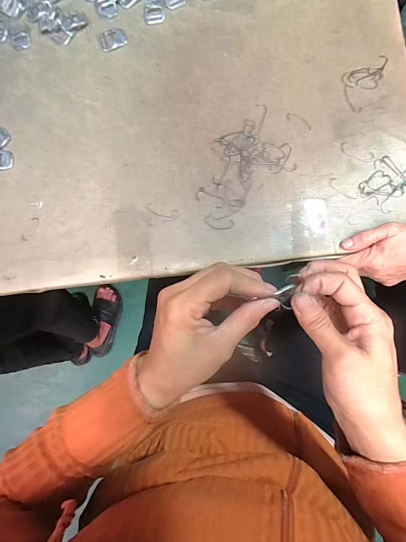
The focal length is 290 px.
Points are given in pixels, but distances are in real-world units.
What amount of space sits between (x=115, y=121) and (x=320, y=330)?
14.81 inches

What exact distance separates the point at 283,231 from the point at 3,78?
0.46 m

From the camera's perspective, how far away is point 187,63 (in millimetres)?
398

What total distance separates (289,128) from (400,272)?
0.23 m

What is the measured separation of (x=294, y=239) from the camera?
372 millimetres

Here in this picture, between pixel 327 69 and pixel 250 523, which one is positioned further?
pixel 327 69

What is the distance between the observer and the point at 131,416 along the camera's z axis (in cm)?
22.2

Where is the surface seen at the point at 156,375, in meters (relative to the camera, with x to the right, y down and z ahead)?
(-0.033, 0.075, 0.211)

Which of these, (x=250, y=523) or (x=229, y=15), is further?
(x=229, y=15)

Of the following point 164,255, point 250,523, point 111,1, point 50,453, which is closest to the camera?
point 250,523

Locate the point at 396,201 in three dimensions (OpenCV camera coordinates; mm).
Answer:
(249, -89, 372)

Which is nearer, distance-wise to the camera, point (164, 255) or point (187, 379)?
point (187, 379)

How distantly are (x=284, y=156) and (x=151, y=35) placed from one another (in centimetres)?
25.6

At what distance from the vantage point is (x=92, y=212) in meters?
0.39

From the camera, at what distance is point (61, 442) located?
23.9cm

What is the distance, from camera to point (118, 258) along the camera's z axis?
1.249 ft

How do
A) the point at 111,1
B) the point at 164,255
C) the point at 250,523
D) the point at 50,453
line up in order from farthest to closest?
the point at 111,1, the point at 164,255, the point at 50,453, the point at 250,523

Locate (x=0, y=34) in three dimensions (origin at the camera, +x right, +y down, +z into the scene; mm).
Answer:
(-300, -349, 427)

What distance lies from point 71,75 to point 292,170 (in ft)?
1.11

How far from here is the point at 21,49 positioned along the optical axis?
0.43 meters

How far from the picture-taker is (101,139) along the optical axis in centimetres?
40.1

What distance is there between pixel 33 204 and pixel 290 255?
347mm

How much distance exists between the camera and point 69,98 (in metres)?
0.41
